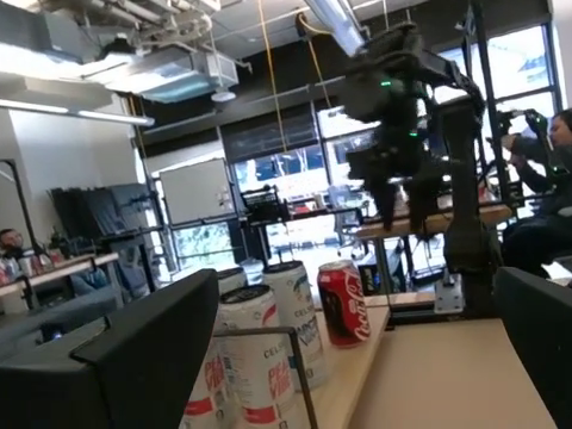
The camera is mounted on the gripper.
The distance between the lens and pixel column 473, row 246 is 64.1 centimetres.
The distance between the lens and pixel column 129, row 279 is 454.5 centimetres.
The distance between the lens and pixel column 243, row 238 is 454.6 centimetres.
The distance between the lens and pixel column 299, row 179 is 489.7 centimetres.
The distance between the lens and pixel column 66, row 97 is 456.0 centimetres.
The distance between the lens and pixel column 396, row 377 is 55.5 centimetres.
